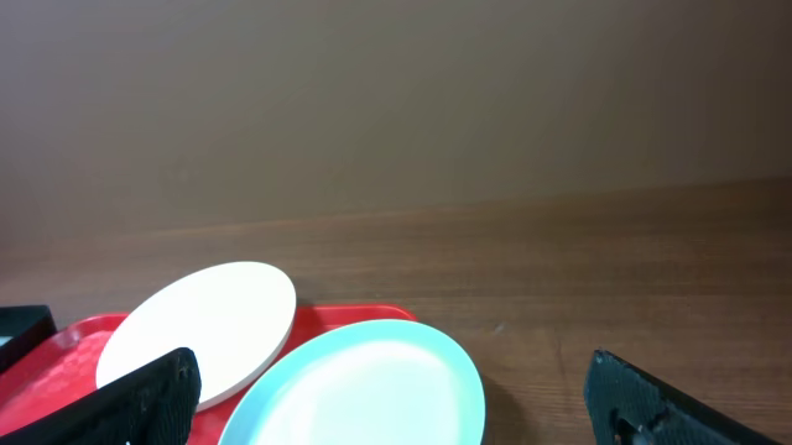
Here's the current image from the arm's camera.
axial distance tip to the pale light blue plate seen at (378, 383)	0.16 m
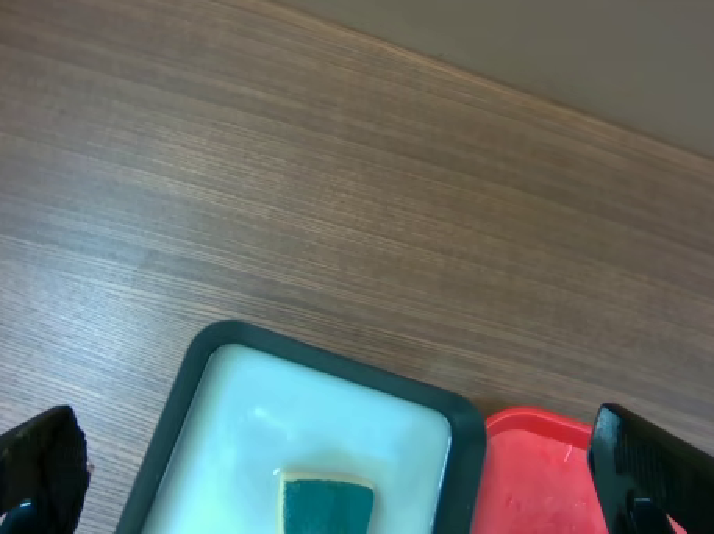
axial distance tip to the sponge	0.13 m
